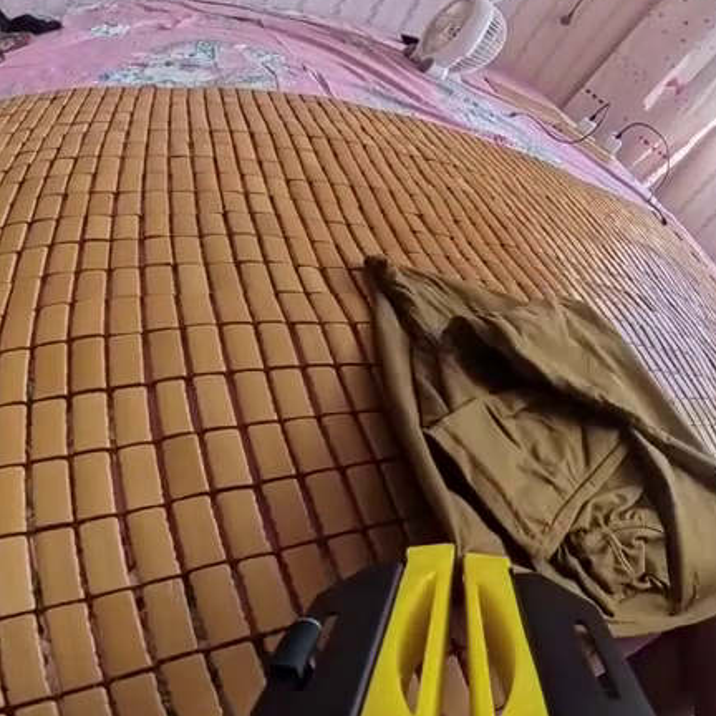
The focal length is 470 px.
Of the point at (390, 599) and the point at (60, 599), which one is farther from the camera? -> point at (60, 599)
Calculate the distance from the point at (272, 441) to the point at (390, 599). [cm] Number only. -> 19.0
Give me the range from the camera to the point at (438, 174). [cm] Number only. -> 64.6
So is the point at (360, 599) further from the camera than 19 cm, would you say? -> No.
